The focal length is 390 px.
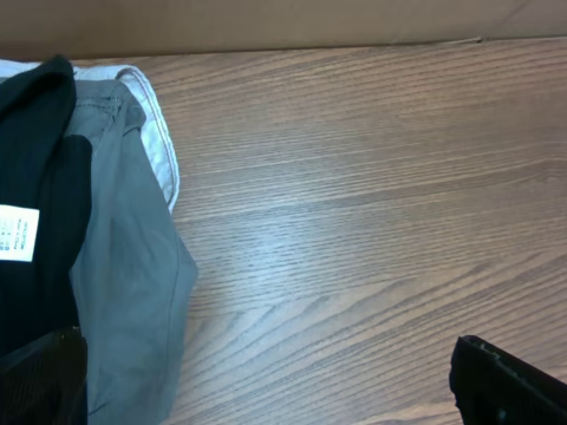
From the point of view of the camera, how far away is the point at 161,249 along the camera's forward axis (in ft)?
0.86

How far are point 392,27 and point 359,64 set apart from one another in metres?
0.05

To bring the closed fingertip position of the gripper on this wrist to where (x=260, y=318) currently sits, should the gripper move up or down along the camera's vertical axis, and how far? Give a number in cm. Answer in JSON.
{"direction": "down", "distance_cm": 6.3}

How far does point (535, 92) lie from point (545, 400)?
51.6cm

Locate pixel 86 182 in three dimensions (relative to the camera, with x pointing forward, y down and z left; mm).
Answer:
(214, -17, 112)

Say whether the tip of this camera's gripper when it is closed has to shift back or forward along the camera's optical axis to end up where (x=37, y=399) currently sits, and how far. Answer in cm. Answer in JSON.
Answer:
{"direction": "back", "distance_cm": 2.0}

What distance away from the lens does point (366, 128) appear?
1.344ft

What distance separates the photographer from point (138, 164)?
0.26m

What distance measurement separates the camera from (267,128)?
38.2cm

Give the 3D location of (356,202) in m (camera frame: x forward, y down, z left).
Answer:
(0.393, -0.010, -0.073)

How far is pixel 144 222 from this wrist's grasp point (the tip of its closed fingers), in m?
0.19

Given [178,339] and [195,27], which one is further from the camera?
[195,27]

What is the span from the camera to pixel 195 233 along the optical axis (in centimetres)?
34.9

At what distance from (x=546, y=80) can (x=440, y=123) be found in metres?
0.17

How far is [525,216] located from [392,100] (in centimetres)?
20.0

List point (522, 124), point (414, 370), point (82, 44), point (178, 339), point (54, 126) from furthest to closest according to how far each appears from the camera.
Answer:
point (522, 124)
point (414, 370)
point (82, 44)
point (178, 339)
point (54, 126)

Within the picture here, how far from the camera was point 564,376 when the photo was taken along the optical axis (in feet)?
1.38

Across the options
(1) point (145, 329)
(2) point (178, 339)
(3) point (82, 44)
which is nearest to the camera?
(1) point (145, 329)

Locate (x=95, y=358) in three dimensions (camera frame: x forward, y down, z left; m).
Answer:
(0.241, 0.094, 0.121)

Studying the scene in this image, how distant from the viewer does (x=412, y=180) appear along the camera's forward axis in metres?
0.41

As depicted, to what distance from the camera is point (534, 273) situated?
431mm

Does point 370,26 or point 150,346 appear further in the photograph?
point 370,26

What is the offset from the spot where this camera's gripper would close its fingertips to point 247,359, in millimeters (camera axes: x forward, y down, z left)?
(248, 98, 28)

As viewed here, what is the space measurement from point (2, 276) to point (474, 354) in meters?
0.20

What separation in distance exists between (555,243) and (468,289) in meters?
0.13

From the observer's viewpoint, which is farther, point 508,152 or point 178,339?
point 508,152

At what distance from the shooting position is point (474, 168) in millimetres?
434
